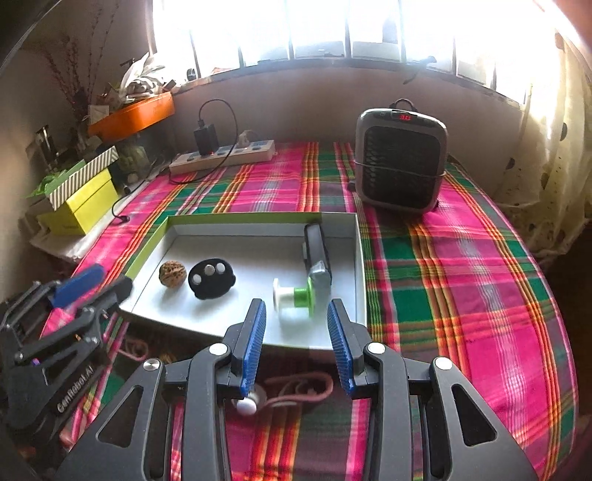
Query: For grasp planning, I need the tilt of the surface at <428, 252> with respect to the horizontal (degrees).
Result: approx. 0°
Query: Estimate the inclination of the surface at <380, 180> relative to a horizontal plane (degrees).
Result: approx. 85°
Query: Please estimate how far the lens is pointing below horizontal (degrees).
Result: approx. 42°
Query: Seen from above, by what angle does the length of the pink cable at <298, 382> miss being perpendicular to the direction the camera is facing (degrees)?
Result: approx. 4°
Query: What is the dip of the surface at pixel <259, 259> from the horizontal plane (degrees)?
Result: approx. 2°
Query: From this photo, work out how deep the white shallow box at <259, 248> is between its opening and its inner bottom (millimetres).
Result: approx. 31 mm
